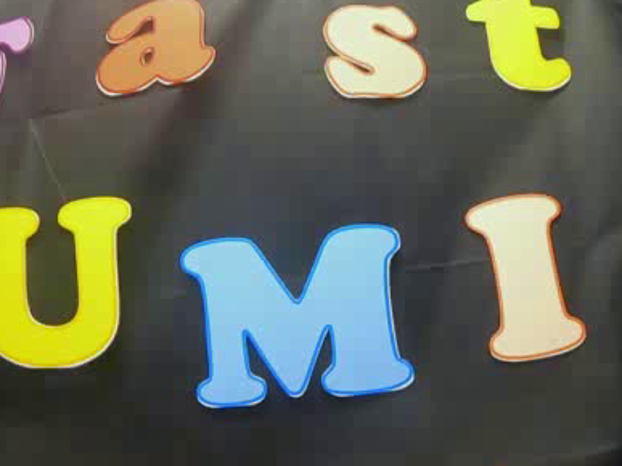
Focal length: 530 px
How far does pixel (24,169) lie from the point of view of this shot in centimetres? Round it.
About 86 cm.
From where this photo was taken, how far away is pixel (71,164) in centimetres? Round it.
87 cm from the camera.
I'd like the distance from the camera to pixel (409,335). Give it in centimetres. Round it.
81 cm from the camera.
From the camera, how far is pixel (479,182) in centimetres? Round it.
That's 86 cm.
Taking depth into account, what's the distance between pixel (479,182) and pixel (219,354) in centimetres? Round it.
I'd say 54 cm.
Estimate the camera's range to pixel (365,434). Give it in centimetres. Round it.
Close to 78 cm.
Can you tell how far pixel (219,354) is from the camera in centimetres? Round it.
81 cm, roughly.
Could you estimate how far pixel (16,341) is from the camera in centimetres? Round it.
It's about 80 cm away.
